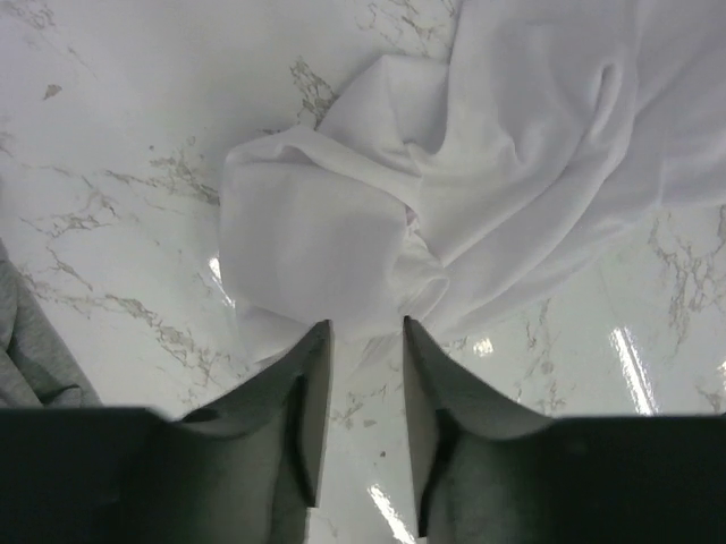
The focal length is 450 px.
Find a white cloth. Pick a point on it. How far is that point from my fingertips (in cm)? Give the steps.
Where the fingertips would meet: at (364, 329), depth ≈ 14.9 cm
White cloth: at (452, 189), depth ≈ 34.0 cm
Forward = object depth − fingertip depth = 34.0 − 14.9 = 19.1 cm
Right of the fingertips ≈ 6.5 cm
Down from the fingertips ≈ -8.3 cm
Distance = √(forward² + right² + down²) = √(19.1² + 6.5² + (-8.3)²) = 21.8 cm
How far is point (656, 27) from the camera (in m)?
0.350
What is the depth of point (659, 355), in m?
0.423
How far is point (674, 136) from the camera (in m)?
0.371
